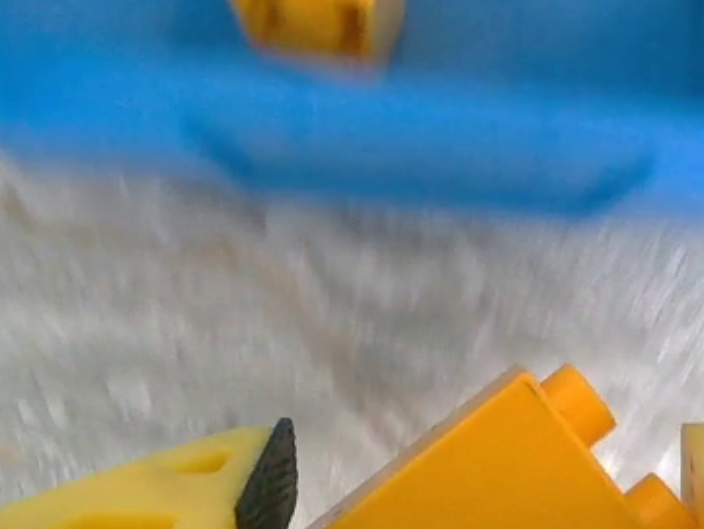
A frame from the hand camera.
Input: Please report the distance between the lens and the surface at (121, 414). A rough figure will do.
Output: 17 cm.
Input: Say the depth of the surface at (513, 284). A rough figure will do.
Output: 17 cm.
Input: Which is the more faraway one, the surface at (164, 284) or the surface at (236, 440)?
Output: The surface at (164, 284).
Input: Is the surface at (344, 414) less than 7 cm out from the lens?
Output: No.
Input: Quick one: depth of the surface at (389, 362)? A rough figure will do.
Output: 17 cm.
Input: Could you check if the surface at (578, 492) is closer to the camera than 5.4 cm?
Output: No.
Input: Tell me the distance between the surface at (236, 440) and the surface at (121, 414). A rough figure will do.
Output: 9 cm.
